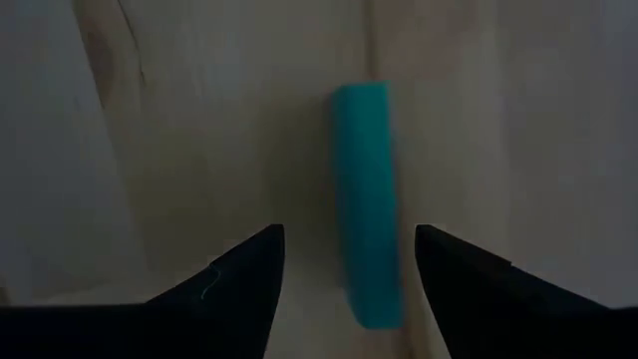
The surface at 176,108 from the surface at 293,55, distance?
Around 4 centimeters.
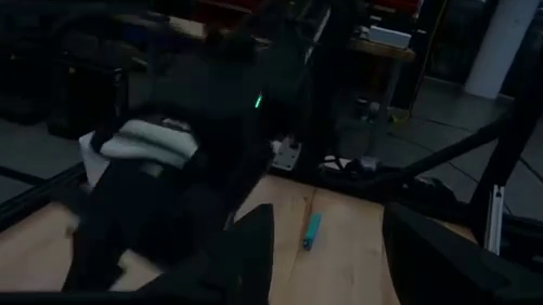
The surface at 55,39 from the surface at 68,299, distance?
Around 377 centimeters.
